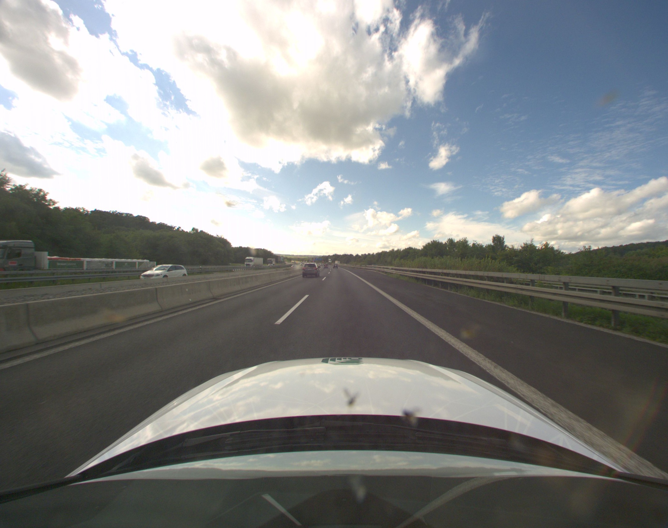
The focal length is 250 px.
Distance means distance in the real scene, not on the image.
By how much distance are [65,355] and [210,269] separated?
149 feet

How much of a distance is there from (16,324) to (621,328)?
13.1 meters

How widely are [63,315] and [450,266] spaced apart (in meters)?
16.7

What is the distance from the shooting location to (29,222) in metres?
32.5

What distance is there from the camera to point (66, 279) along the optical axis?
1974 cm

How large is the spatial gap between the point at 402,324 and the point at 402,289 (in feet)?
28.8

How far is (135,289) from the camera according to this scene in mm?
9164

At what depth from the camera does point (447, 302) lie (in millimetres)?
9545

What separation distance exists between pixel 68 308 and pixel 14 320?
3.14 feet

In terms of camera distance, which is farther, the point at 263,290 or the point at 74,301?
the point at 263,290

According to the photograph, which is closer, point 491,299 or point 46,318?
point 46,318

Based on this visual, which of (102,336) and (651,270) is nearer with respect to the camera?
(102,336)

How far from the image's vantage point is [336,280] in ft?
75.1

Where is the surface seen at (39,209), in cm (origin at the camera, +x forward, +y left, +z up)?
(3516, 4208, 741)

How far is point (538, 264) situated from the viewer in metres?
33.6

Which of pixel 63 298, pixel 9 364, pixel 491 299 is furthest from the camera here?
pixel 491 299

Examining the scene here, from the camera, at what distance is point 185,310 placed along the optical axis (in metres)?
8.74

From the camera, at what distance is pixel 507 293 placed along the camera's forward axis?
994 cm

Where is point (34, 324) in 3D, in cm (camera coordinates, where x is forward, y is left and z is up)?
(521, 635, -127)

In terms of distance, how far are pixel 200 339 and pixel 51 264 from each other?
29.1m

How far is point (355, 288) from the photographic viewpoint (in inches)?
611

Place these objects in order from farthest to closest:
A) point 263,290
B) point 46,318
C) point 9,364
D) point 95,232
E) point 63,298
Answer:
point 95,232 > point 263,290 > point 63,298 > point 46,318 > point 9,364

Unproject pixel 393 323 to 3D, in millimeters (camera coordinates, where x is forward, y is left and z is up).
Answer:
(6379, -1393, -1529)
